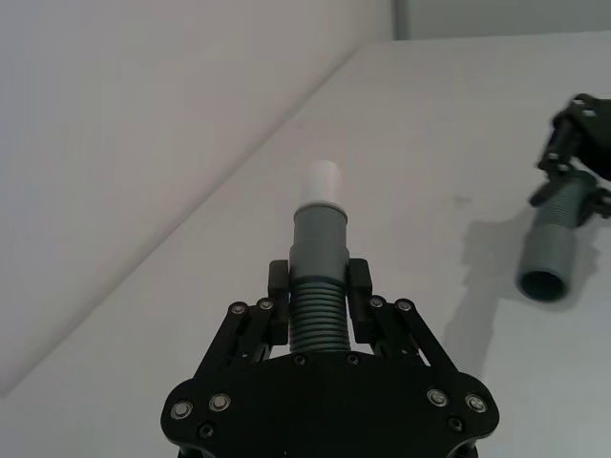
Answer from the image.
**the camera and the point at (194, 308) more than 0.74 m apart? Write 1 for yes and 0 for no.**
0

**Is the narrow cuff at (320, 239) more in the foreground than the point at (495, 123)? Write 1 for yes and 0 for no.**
1

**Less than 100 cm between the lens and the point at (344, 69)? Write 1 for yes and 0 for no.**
1

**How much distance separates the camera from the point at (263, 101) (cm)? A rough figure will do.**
53 cm

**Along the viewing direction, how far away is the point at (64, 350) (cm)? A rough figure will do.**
34 cm

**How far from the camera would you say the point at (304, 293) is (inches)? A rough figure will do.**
6 in

